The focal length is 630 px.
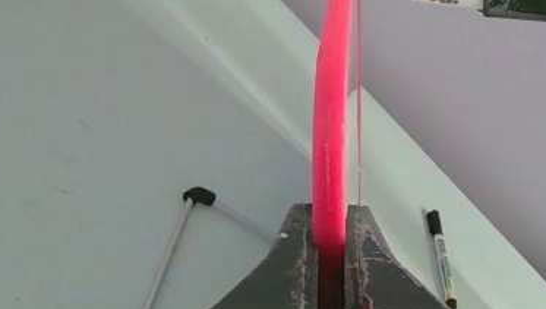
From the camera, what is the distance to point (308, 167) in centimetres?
60.8

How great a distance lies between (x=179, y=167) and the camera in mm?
484

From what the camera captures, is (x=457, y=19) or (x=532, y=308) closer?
(x=532, y=308)

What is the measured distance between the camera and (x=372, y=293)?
9.0cm

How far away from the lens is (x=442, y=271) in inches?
24.75

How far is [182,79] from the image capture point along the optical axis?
57.2cm

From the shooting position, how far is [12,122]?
0.411 m

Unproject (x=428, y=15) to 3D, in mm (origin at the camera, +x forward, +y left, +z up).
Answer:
(828, -210, 188)

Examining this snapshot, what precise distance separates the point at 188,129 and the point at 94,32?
11.2 cm

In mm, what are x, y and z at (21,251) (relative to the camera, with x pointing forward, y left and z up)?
(352, 132, -51)

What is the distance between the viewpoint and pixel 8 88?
0.428 meters

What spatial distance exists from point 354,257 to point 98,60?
0.443 metres

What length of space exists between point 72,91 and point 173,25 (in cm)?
19.0

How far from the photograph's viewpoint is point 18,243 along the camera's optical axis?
354 mm

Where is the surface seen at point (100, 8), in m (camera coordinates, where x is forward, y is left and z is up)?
(0.568, 0.149, 0.129)

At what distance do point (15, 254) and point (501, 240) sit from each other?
2.086 feet

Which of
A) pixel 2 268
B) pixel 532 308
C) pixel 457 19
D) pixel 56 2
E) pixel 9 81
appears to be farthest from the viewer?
pixel 457 19

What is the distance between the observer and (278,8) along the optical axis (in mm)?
855

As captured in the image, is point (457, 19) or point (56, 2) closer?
point (56, 2)

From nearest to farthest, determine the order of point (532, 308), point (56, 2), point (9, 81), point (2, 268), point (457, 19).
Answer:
point (2, 268), point (9, 81), point (56, 2), point (532, 308), point (457, 19)

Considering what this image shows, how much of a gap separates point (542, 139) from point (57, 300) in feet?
2.175

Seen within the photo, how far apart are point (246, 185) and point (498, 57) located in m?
0.450

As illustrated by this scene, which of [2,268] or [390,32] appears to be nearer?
[2,268]
